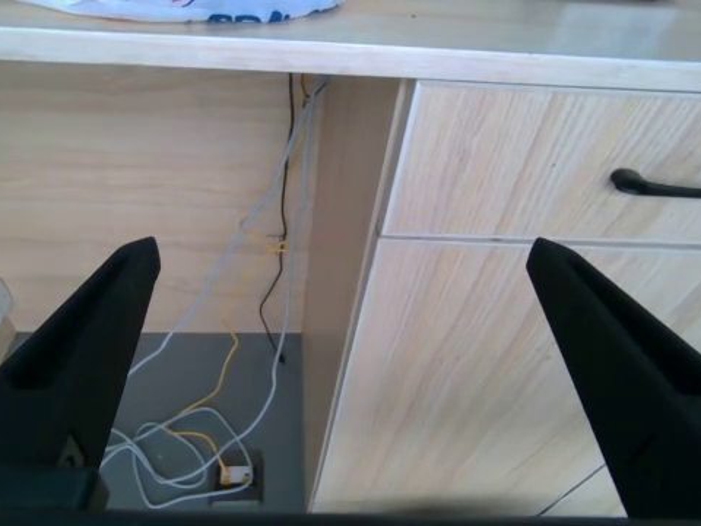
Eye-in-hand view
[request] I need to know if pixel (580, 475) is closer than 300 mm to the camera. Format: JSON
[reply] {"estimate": false}
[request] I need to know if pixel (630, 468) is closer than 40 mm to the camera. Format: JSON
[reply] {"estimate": false}
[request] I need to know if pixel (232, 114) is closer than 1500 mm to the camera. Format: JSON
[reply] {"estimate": true}
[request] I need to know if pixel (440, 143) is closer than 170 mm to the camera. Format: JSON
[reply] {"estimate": false}
